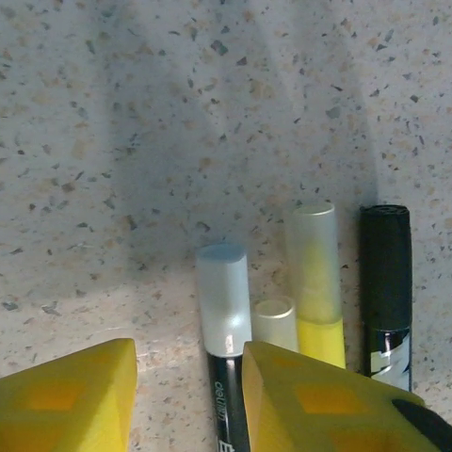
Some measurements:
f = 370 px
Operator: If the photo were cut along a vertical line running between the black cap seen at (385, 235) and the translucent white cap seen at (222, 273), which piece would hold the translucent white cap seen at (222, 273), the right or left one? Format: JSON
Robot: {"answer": "left"}
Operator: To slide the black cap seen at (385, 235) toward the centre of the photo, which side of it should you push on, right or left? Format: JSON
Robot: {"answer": "right"}
